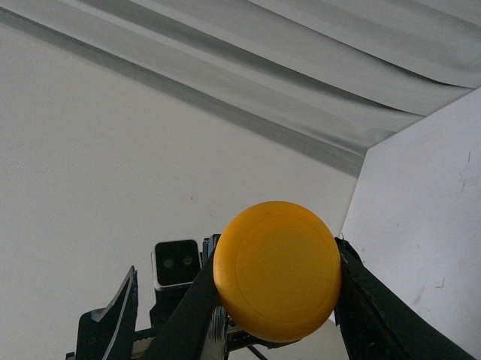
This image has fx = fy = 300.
the yellow button, width
(1) 0.05 m
(2) 0.03 m
(2) 0.03 m
